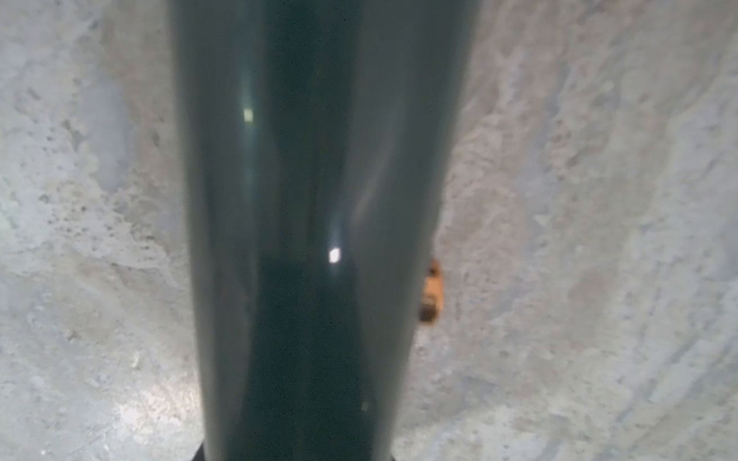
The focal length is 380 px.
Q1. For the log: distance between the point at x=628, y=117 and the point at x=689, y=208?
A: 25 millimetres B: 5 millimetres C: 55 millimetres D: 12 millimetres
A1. A

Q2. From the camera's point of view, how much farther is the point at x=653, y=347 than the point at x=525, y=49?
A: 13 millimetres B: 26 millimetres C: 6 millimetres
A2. B

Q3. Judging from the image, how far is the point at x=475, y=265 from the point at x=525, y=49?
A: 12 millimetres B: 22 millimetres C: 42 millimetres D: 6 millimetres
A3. C

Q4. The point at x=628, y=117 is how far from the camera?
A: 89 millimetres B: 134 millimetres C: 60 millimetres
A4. A

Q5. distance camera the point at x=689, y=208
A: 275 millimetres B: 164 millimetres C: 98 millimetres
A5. C

